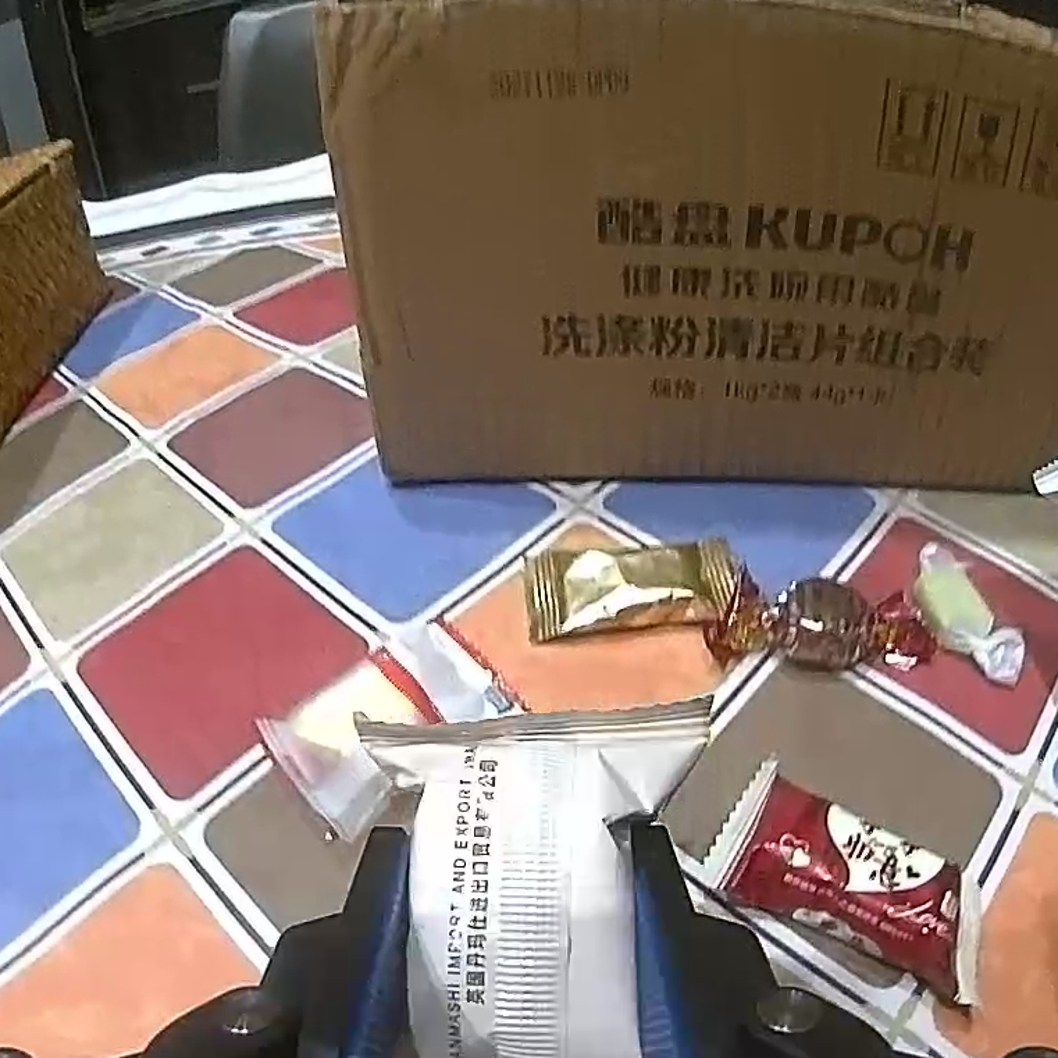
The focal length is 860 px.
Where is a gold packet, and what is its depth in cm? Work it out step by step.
Pixel: (676, 584)
Edges: (528, 598), (736, 571)
Apparent span = √((736 - 528)² + (598 - 571)²) = 210 px
Real span ≈ 5.7 cm
Distance from the camera = focal length × real span / apparent span = 860 × 5.7 / 210 = 23.3 cm
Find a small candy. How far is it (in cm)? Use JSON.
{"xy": [791, 854], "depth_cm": 15.9}
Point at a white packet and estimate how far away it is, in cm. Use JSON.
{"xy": [428, 677], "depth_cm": 20.6}
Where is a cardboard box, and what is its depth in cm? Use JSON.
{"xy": [661, 220], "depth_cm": 19.5}
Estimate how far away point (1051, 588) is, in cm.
22.8
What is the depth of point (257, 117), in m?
0.847
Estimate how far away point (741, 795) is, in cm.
18.9
